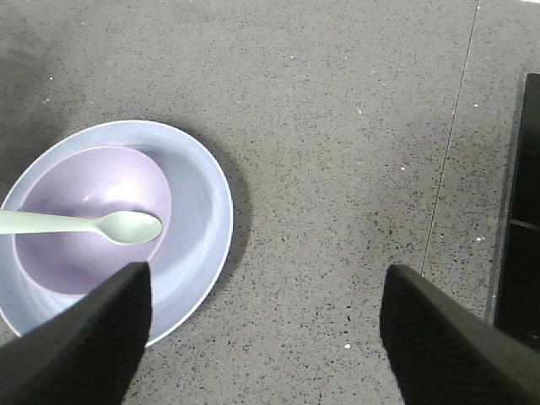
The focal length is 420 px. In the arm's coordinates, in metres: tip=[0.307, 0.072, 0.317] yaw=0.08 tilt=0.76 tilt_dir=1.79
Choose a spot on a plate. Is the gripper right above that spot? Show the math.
Plate: pixel (186, 265)
Spot straight below the gripper: (301, 335)
Offset right in the image ≈ -0.102 m
Offset up in the image ≈ 0.058 m
Image right, in the arm's axes = (cos(yaw), sin(yaw)) = (cos(0.08), sin(0.08)) = (0.997, 0.080)
Image up, in the arm's axes = (-sin(yaw), cos(yaw)) = (-0.080, 0.997)
Move = offset right · image right + offset up · image up = -0.102 · (0.997, 0.080) + 0.058 · (-0.080, 0.997) = (-0.106, 0.050) m
Goal = tip + move = (0.307, 0.072) + (-0.106, 0.050) = (0.201, 0.122) m
Distance to move = √((-0.106)² + 0.050²) = 0.117 m
Lined up (within 0.02 m)? 0.117 ≥ 0.02, so no
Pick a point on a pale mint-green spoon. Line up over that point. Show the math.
Pale mint-green spoon: pixel (122, 227)
Spot straight below the gripper: (301, 335)
Offset right in the image ≈ -0.158 m
Offset up in the image ≈ 0.090 m
Image right, in the arm's axes = (cos(yaw), sin(yaw)) = (cos(0.08), sin(0.08)) = (0.997, 0.080)
Image up, in the arm's axes = (-sin(yaw), cos(yaw)) = (-0.080, 0.997)
Move = offset right · image right + offset up · image up = -0.158 · (0.997, 0.080) + 0.090 · (-0.080, 0.997) = (-0.165, 0.077) m
Goal = tip + move = (0.307, 0.072) + (-0.165, 0.077) = (0.142, 0.149) m
Distance to move = √((-0.165)² + 0.077²) = 0.182 m
Lined up to begin with (within 0.02 m)? 0.182 ≥ 0.02, so no
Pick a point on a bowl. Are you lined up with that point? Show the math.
Bowl: pixel (102, 180)
Spot straight below the gripper: (301, 335)
Offset right in the image ≈ -0.185 m
Offset up in the image ≈ 0.136 m
Image right, in the arm's axes = (cos(yaw), sin(yaw)) = (cos(0.08), sin(0.08)) = (0.997, 0.080)
Image up, in the arm's axes = (-sin(yaw), cos(yaw)) = (-0.080, 0.997)
Move = offset right · image right + offset up · image up = -0.185 · (0.997, 0.080) + 0.136 · (-0.080, 0.997) = (-0.195, 0.121) m
Goal = tip + move = (0.307, 0.072) + (-0.195, 0.121) = (0.112, 0.193) m
Distance to move = √((-0.195)² + 0.121²) = 0.229 m
Lined up (within 0.02 m)? 0.229 ≥ 0.02, so no
